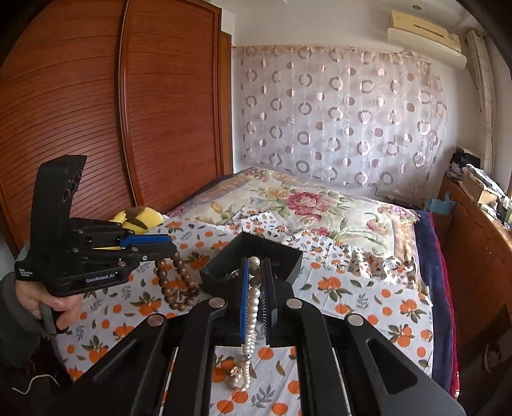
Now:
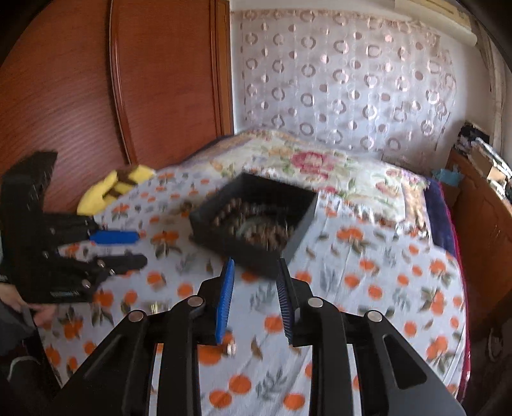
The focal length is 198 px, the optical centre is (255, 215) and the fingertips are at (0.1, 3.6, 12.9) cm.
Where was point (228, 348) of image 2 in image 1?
[230, 371]
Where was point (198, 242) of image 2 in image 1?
[207, 290]
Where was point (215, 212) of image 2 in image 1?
[220, 267]
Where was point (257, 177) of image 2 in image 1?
[254, 235]
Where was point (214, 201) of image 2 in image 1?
[218, 258]
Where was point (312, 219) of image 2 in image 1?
[298, 272]
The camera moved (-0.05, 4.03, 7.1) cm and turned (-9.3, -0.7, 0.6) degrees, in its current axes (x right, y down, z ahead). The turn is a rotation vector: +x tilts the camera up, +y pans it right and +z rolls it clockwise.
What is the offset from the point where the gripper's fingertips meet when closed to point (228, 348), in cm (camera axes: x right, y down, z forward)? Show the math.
In image 1: (230, 371)
Lens distortion: too large to triangulate
Depth by eye ≈ 16.0 cm
Right of the camera ≈ -2.6 cm
Down from the camera ≈ 13.0 cm
Offset = (right, down, depth) − fingertips = (-2.6, 13.0, 16.0) − (0.1, 3.6, 12.9) = (-2.7, 9.4, 3.1) cm
Between the fingers? no
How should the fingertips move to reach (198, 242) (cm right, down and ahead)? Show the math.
In image 1: (207, 290)
Lens distortion: too large to triangulate
Depth by eye ≈ 26.0 cm
Right of the camera ≈ -7.7 cm
Down from the camera ≈ 3.6 cm
Offset = (right, down, depth) − fingertips = (-7.7, 3.6, 26.0) − (0.1, 3.6, 12.9) = (-7.8, 0.0, 13.1) cm
Between the fingers? no
